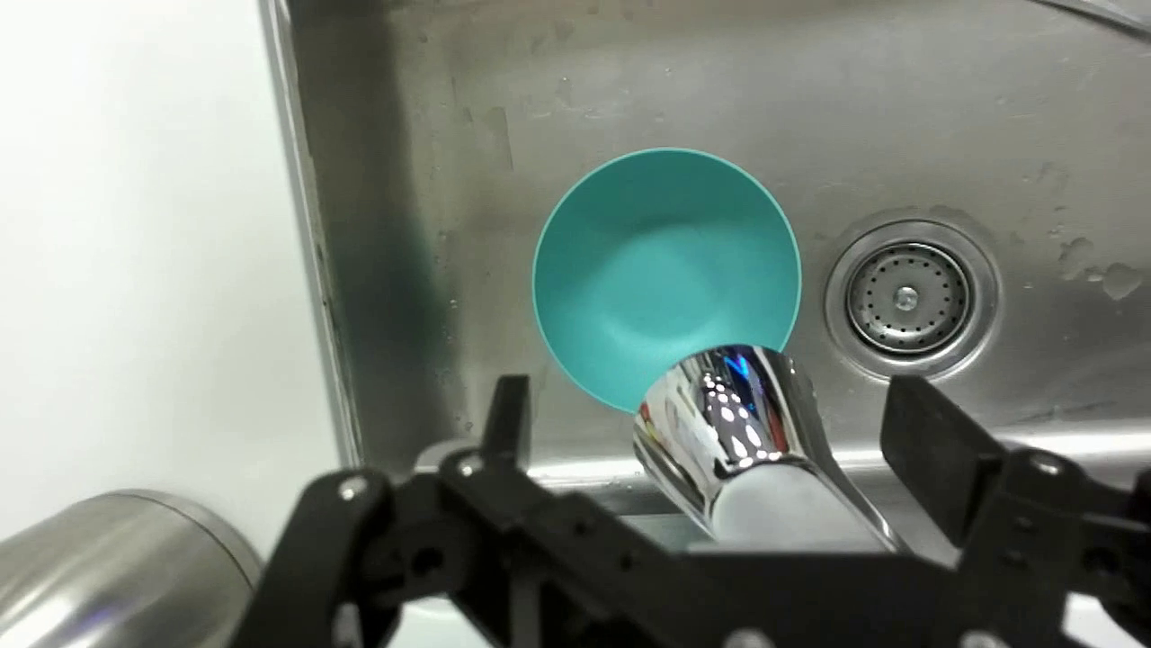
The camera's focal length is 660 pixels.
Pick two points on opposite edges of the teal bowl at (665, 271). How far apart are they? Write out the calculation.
Physical size: about 16.9 cm
Edge pixels: (537, 323), (785, 217)
Apparent size = sqrt((785 - 537)^2 + (323 - 217)^2) = 270 px
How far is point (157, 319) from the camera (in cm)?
39.3
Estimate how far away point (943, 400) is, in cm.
13.9
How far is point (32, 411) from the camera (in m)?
0.415
